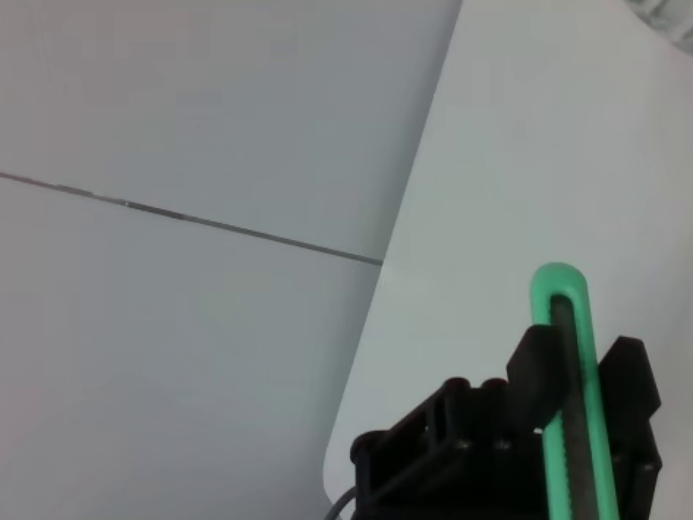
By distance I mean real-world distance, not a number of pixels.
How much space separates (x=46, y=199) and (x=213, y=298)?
0.493 ft

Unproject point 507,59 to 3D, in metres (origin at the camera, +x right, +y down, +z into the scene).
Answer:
(0.115, -0.143, 0.632)

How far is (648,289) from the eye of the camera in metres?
0.446

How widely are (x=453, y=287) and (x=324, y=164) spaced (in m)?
0.171

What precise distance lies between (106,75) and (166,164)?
78 mm

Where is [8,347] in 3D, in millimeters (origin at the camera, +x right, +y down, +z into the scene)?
(-259, 68, 693)

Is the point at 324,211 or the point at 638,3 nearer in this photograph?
the point at 638,3

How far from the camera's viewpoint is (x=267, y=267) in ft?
2.439

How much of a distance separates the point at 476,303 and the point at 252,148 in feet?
0.759

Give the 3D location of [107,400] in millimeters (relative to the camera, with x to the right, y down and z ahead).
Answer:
(-194, 115, 729)

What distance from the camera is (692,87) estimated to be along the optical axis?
1.476ft

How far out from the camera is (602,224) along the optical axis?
1.611 feet

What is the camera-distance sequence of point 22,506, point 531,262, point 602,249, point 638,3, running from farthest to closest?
point 22,506
point 531,262
point 602,249
point 638,3

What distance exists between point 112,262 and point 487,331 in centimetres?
30.4

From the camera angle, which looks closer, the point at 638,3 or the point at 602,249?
the point at 638,3

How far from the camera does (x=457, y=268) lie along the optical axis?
2.069 feet

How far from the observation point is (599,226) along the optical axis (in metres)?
0.493

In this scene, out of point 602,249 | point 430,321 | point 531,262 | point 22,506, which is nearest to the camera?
point 602,249

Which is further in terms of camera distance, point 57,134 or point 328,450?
point 328,450

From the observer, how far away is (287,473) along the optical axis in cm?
80.2

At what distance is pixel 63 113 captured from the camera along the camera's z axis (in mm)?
658

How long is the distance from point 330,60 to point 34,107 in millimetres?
224

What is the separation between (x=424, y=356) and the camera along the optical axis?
0.648m
